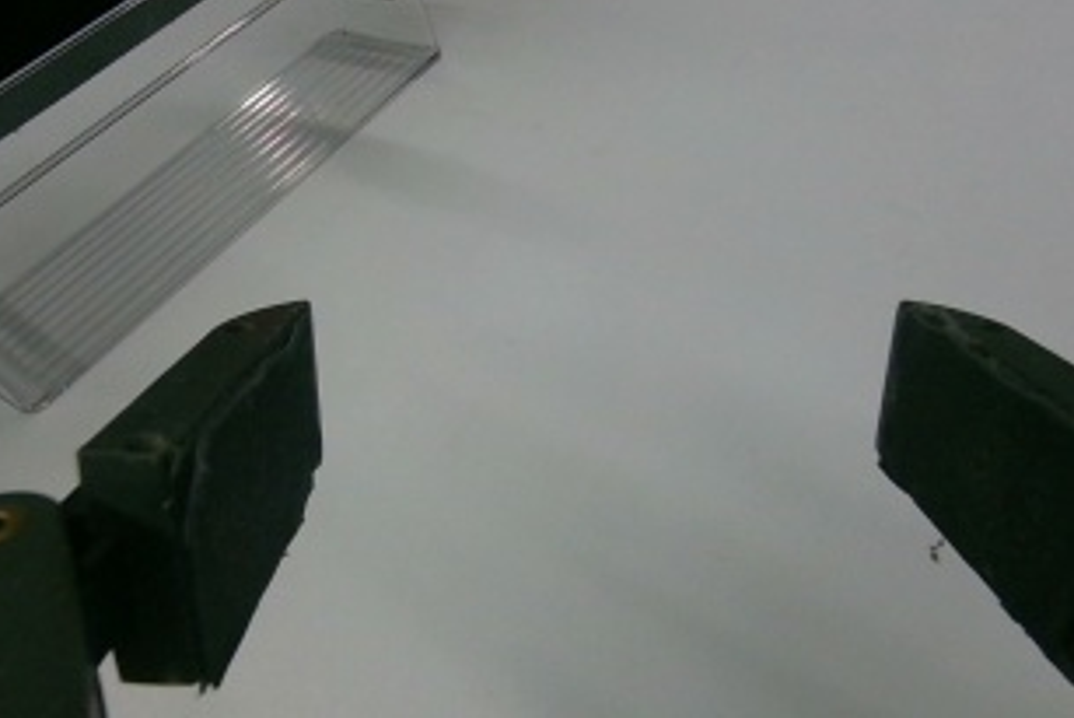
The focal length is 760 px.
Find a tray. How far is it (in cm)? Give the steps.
Pixel: (36, 218)
Edges: (72, 40), (211, 254)
Span in pixels = √((211 - 72)² + (254 - 40)²) = 255 px
Physical span ≈ 11.8 cm
Distance from the camera = focal length · physical span / span in pixels = 760 · 11.8 / 255 = 35.2 cm
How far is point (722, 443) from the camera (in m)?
0.205
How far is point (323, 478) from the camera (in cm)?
23.3
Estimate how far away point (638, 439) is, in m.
0.213
